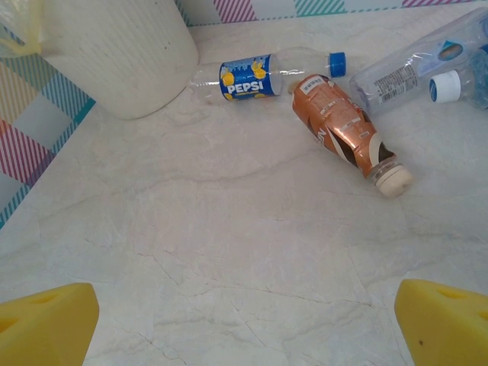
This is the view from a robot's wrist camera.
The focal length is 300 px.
Scanning the image like a line of English text, which would you come to first, the blue-labelled bottle at [267, 75] or the white cap at [444, 85]? Format: JSON
=> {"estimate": "the blue-labelled bottle"}
If the box drawn around the white cap at [444, 85] is expanded until it covers the blue-labelled bottle at [267, 75] too, which vertical edge of the box stays where it was, the right or left one? Format: JSON
=> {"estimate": "right"}
